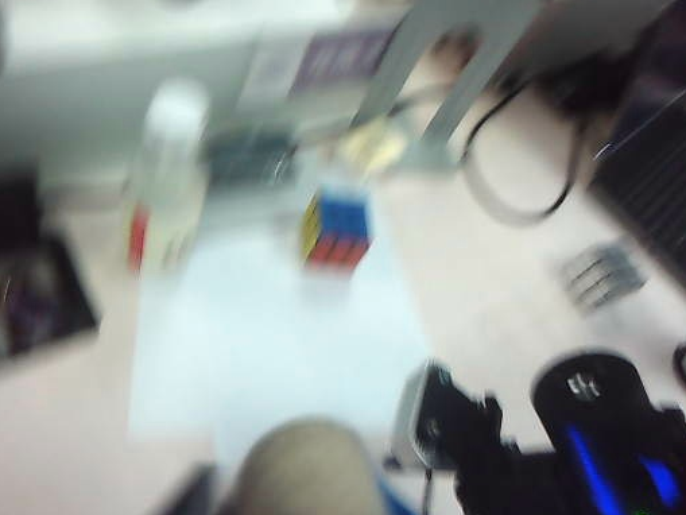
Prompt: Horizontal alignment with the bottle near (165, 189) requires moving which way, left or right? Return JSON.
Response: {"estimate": "left"}

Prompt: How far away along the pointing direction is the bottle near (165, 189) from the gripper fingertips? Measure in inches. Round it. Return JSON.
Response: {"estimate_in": 14}

